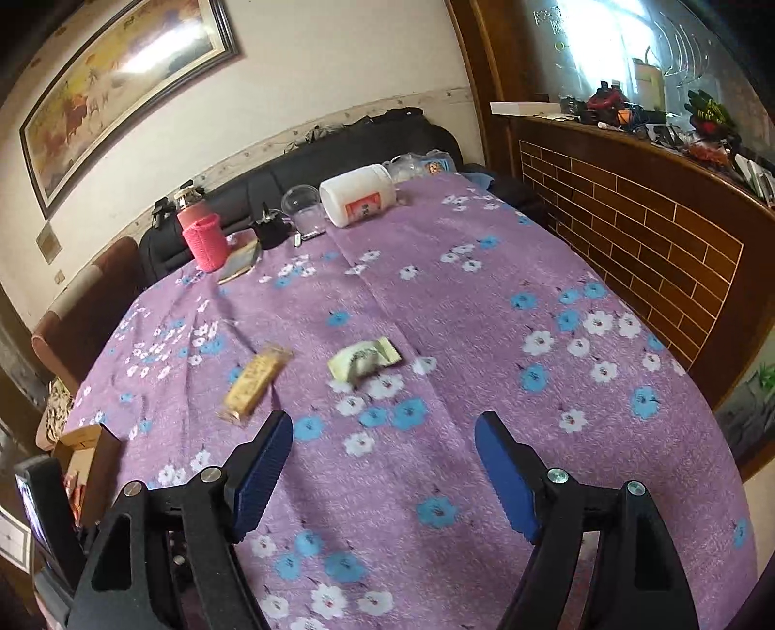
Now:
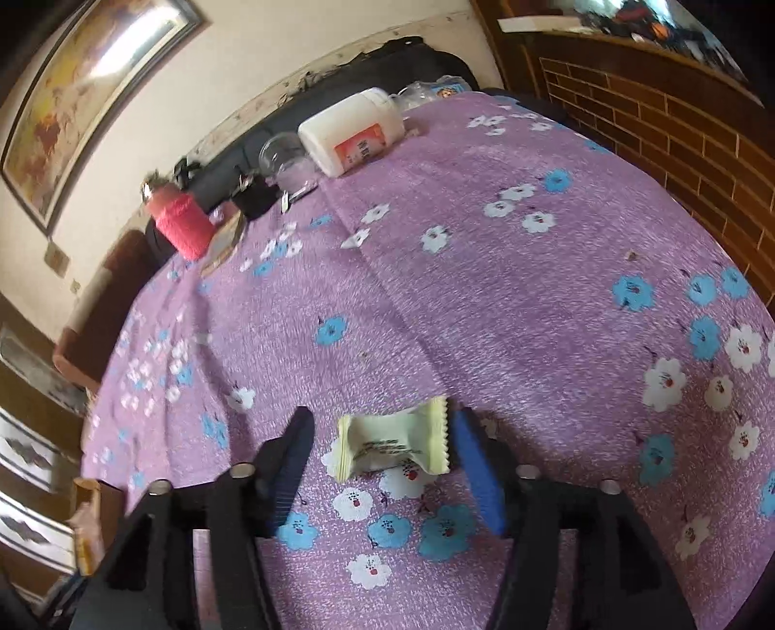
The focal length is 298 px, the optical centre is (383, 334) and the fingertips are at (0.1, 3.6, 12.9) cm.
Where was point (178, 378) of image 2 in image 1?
[200, 349]
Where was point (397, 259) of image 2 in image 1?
[384, 282]
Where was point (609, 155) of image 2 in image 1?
[533, 227]
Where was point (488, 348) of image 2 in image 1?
[433, 326]
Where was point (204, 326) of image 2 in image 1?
[229, 315]
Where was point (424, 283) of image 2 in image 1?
[399, 295]
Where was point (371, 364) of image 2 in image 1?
[365, 334]
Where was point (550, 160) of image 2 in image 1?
[488, 229]
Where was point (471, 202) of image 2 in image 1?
[433, 253]
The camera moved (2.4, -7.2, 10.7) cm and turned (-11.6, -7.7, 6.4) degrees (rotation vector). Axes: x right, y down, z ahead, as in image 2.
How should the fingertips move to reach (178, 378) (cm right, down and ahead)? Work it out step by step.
Match in image 1: (200, 349)
Lens distortion: too large to triangulate
Depth ~ 24.9 cm
Right of the camera ~ -20.8 cm
Down from the camera ~ 4.5 cm
Offset = (right, down, depth) - fingertips = (-20.8, 4.5, 24.9) - (0.1, 3.6, 12.9) = (-20.9, 0.9, 12.0) cm
If I closed now, would that point be between the fingertips? no
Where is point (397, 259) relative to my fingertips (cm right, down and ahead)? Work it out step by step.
Match in image 1: (384, 282)
Lens distortion: small
Corrected for the turn = (384, 282) rotated by (11.6, 7.7, -6.4) degrees = (416, 214)
Disparity in y = 214 - 259 = -45 px
Pixels from centre = 214 - 334 = -120 px
Depth = (focal length * move down - pixels from centre * move ahead) / disparity = (298 * (-7.2) - (-120) * 10.7) / (-45) = (-2145.6 - (-1284)) / (-45) = -861.6 / (-45) = 19.1 cm
Right of the camera ~ 1.0 cm
Down from the camera ~ -4.9 cm
Offset = (right, down, depth) - fingertips = (1.0, -4.9, 19.1) - (0.1, 3.6, 12.9) = (0.9, -8.5, 6.2) cm
If I closed now, would that point be between the fingertips? no
